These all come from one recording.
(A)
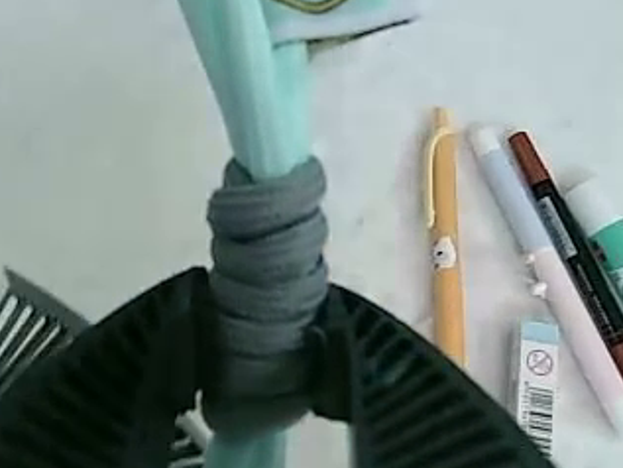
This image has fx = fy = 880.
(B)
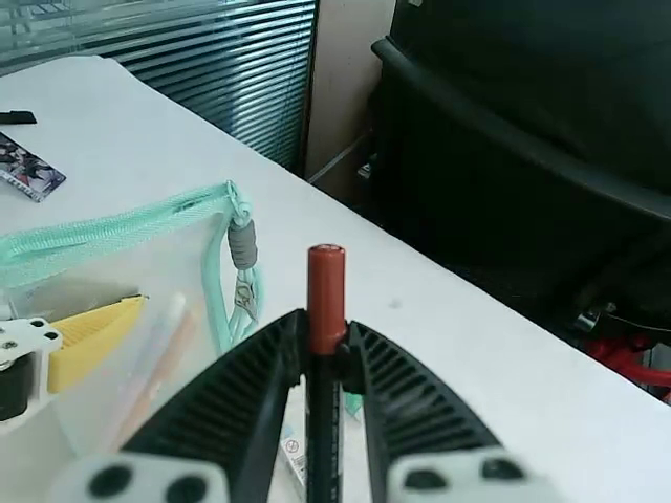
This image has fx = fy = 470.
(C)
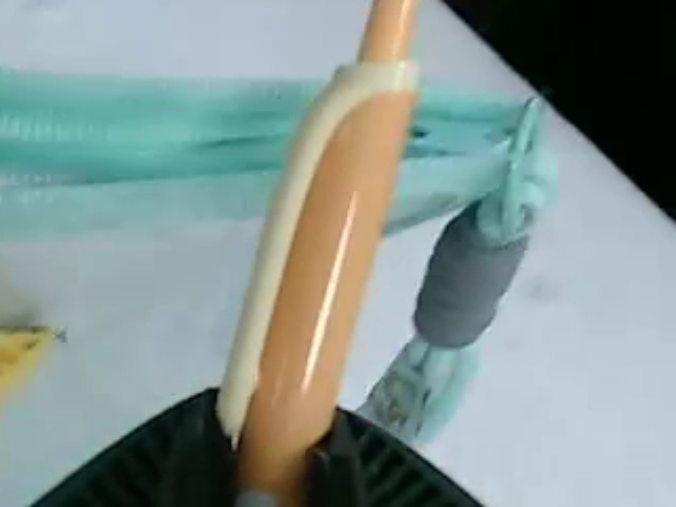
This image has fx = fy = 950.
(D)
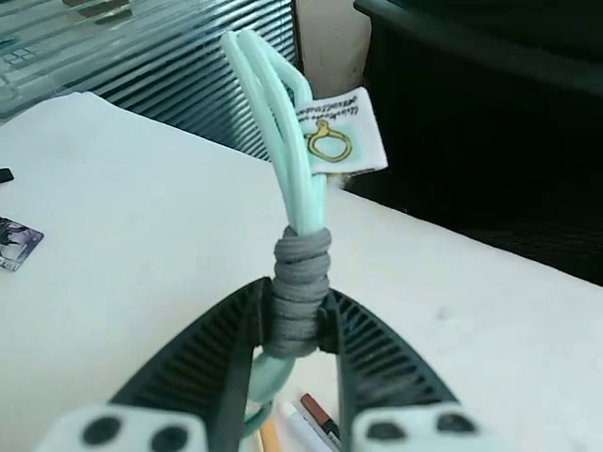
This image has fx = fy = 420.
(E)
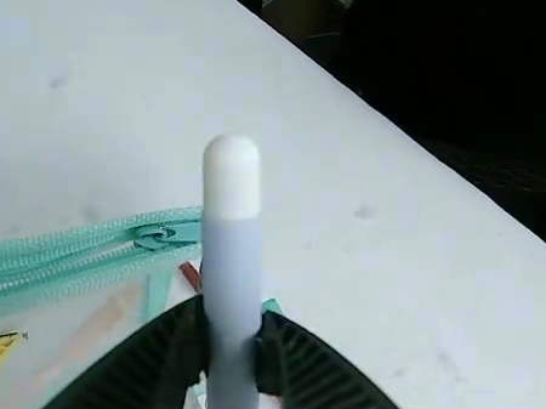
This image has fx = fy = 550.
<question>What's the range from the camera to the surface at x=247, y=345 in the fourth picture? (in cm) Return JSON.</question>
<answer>{"result_cm": 10.7}</answer>
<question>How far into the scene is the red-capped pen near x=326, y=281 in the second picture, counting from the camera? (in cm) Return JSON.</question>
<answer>{"result_cm": 12.7}</answer>
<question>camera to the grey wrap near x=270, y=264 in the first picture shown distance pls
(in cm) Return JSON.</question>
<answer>{"result_cm": 12.4}</answer>
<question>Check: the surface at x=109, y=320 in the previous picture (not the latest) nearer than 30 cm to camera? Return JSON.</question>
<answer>{"result": false}</answer>
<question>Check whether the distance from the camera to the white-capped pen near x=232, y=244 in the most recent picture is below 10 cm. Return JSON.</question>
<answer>{"result": false}</answer>
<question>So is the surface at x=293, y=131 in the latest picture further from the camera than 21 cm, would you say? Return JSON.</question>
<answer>{"result": true}</answer>
